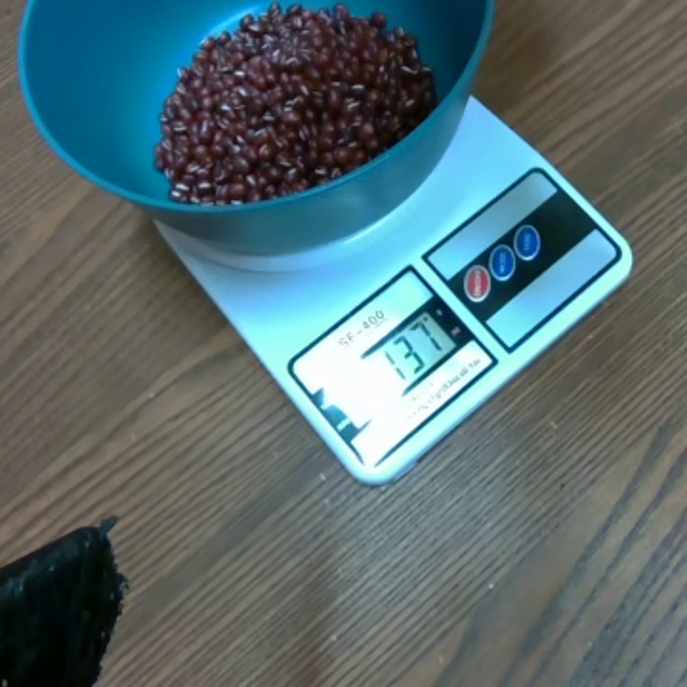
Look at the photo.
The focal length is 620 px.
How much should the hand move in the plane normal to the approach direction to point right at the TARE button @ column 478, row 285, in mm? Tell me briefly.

Move 24 millimetres to the right and 20 millimetres down.

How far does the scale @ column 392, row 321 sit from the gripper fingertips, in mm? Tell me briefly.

168 millimetres.

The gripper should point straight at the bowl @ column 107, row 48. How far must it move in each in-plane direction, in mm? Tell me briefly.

That's 128 millimetres to the left and 70 millimetres up.

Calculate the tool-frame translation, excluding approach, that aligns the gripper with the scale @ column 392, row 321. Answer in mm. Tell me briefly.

Shift 12 millimetres to the left and 32 millimetres down.

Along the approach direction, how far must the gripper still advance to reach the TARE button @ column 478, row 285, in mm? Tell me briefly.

Approximately 175 millimetres.

